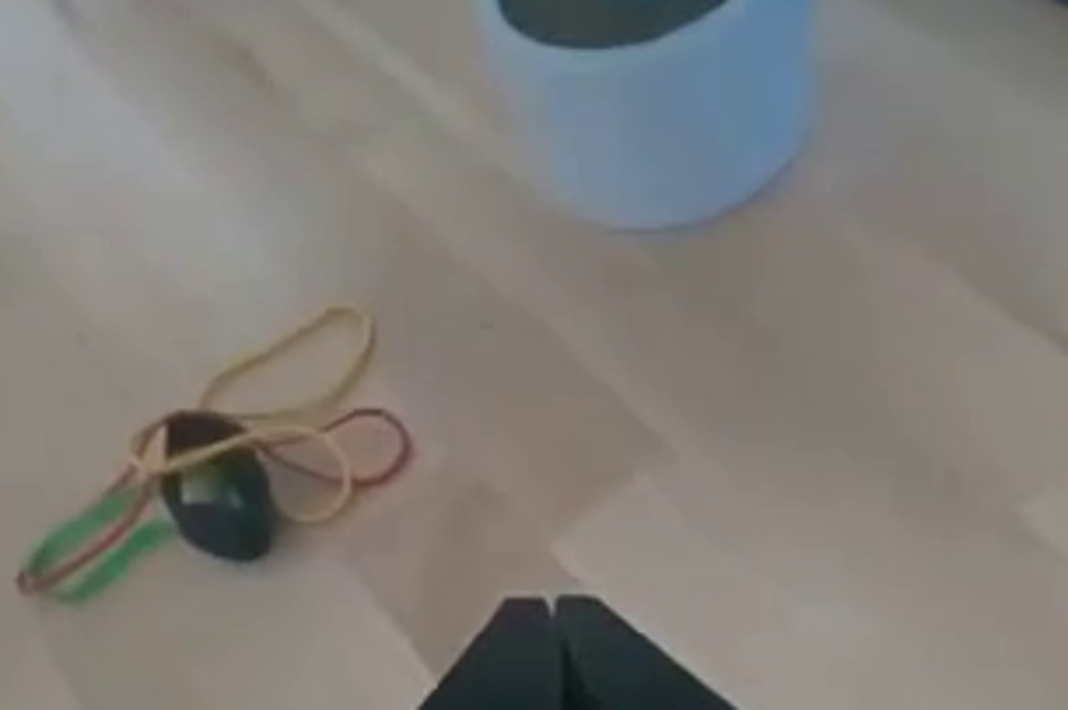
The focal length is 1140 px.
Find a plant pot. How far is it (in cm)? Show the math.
Pixel: (660, 117)
Edges: (513, 111), (810, 8)
Size in the image = sqrt((810 - 513)^2 + (111 - 8)^2) = 314 px
Real size ≈ 9.2 cm
Distance from the camera = focal length * real size / size in the image = 1140 * 9.2 / 314 = 33.4 cm
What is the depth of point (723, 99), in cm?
32.8
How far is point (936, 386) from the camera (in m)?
0.31
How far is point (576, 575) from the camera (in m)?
0.32
